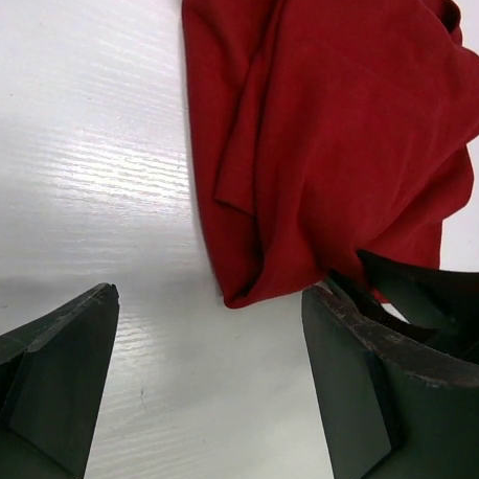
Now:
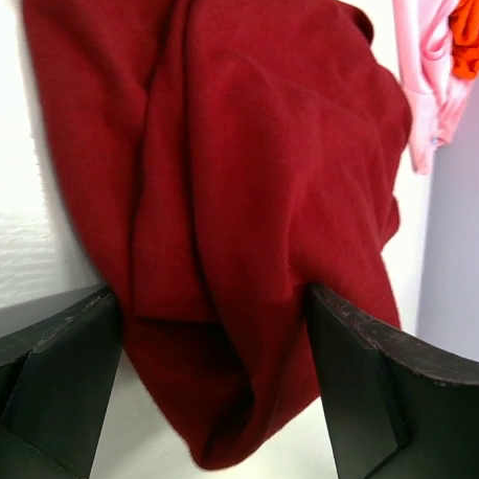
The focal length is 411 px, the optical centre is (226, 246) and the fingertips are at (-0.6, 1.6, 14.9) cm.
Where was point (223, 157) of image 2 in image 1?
[284, 111]
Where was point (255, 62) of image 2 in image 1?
[330, 48]
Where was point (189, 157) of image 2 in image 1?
[263, 105]
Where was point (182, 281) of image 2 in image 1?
[244, 184]
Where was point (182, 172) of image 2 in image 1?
[257, 115]
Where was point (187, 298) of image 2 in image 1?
[244, 195]
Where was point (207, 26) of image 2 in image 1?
[294, 21]
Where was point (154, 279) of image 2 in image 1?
[230, 178]
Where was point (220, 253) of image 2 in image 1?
[266, 171]
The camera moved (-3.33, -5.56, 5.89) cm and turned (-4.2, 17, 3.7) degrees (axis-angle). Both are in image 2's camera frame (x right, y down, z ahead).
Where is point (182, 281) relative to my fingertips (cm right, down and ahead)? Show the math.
Same point in image 1: (244, 184)
Lens distortion: small
Corrected for the turn = (244, 184) rotated by (4.2, -17, -3.7) degrees = (114, 153)
Shift in y = 153 - 281 = -128 px
Pixels from centre = 153 - 246 = -93 px
Depth = (focal length · move down - pixels from centre · move ahead) / shift = (411 · (-5.56) - (-93) · 5.89) / (-128) = (-2285.16 - (-547.77)) / (-128) = -1737.39 / (-128) = 13.6 cm
Right of the camera = (x - centre x) · depth / focal length = (182 - 226) · 13.6 / 411 = -1.5 cm
Down from the camera = (y - centre y) · depth / focal length = (281 - 246) · 13.6 / 411 = 1.2 cm
From the fingertips = (right, down, depth) - fingertips = (-1.5, 1.2, 13.6) - (-0.6, 1.6, 14.9) = (-0.9, -0.4, -1.3) cm
Would closing now pinch that exact spot? maybe
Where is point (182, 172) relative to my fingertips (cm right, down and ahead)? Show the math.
Same point in image 1: (257, 115)
Lens distortion: small
Corrected for the turn = (257, 115) rotated by (4.2, -17, -3.7) degrees = (123, 79)
Shift in y = 79 - 172 = -93 px
Pixels from centre = 79 - 246 = -167 px
Depth = (focal length · move down - pixels from centre · move ahead) / shift = (411 · (-5.56) - (-167) · 5.89) / (-93) = (-2285.16 - (-983.63)) / (-93) = -1301.53 / (-93) = 14.0 cm
Right of the camera = (x - centre x) · depth / focal length = (182 - 226) · 14.0 / 411 = -1.5 cm
Down from the camera = (y - centre y) · depth / focal length = (172 - 246) · 14.0 / 411 = -2.5 cm
From the fingertips = (right, down, depth) - fingertips = (-1.5, -2.5, 14.0) - (-0.6, 1.6, 14.9) = (-0.9, -4.1, -0.9) cm
Would closing now pinch that exact spot? no
